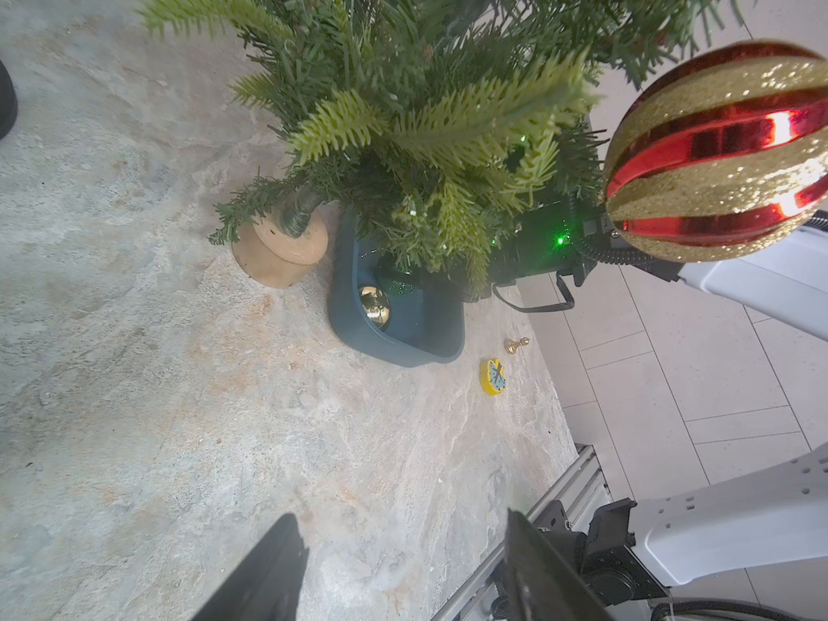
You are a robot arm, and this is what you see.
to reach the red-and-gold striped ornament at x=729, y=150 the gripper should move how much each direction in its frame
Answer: 4.5 inches to the right, 3.3 inches up, 2.9 inches forward
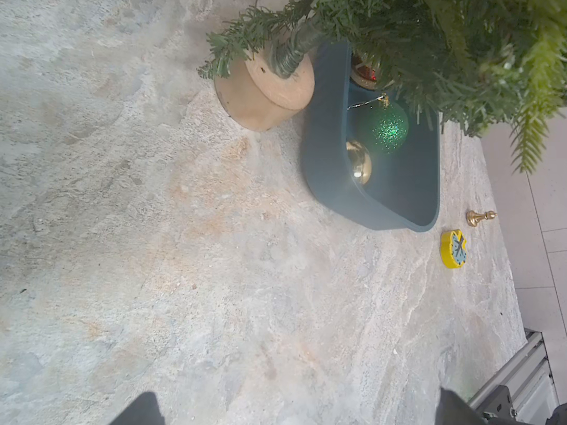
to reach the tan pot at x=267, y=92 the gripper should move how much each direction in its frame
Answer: 1.1 inches to the left, 1.3 inches up, 8.8 inches forward
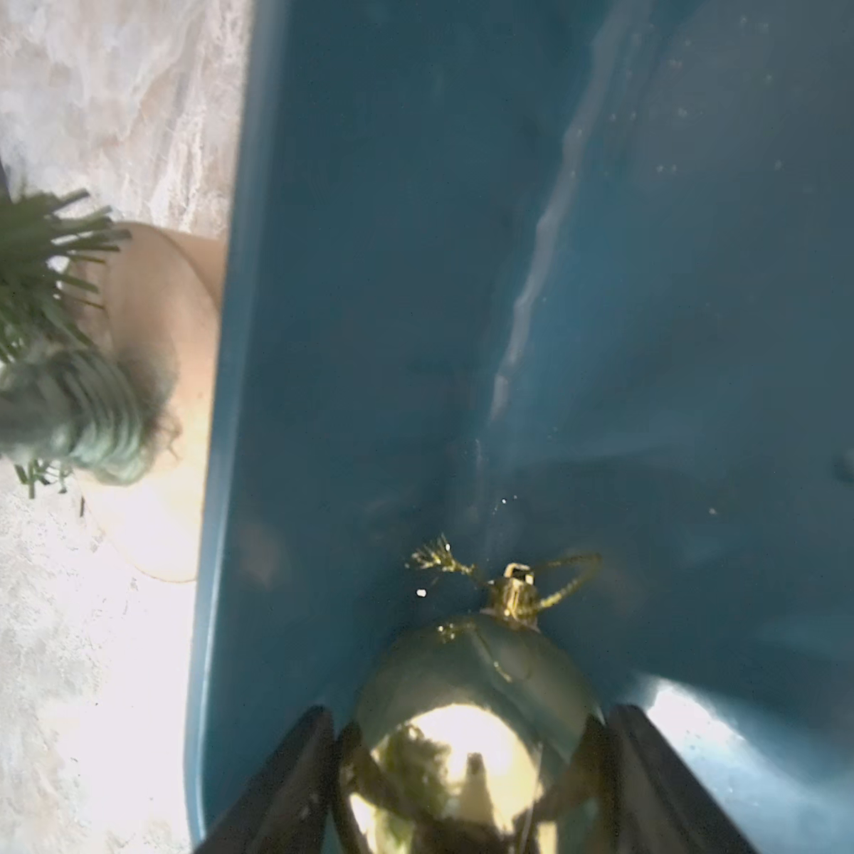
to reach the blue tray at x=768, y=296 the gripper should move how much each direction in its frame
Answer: 2.1 inches to the right, 2.8 inches up, 1.1 inches forward
